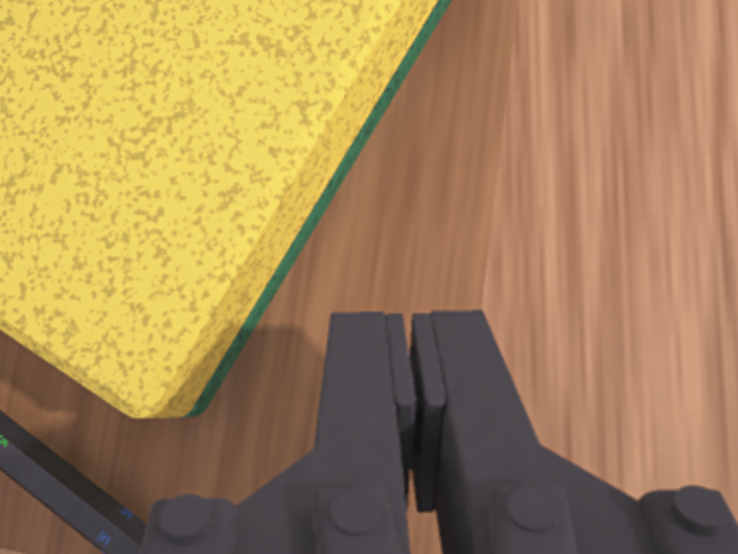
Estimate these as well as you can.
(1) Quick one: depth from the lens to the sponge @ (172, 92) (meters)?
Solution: 0.112 m
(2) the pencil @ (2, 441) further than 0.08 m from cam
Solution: yep
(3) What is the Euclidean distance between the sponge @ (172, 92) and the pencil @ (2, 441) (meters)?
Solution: 0.064 m
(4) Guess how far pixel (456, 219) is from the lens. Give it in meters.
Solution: 0.129 m
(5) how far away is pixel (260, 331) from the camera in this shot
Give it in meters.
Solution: 0.130 m
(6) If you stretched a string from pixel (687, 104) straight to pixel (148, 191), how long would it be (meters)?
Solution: 0.086 m
